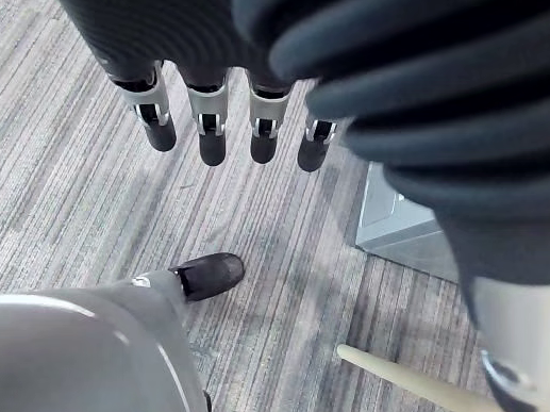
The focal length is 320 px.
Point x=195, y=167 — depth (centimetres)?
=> 59.6
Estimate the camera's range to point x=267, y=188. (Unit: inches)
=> 24.0
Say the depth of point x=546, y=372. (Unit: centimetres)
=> 8.8
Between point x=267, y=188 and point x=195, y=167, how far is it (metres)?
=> 0.141
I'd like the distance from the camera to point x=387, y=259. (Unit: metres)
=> 0.621
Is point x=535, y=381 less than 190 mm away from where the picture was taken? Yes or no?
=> Yes
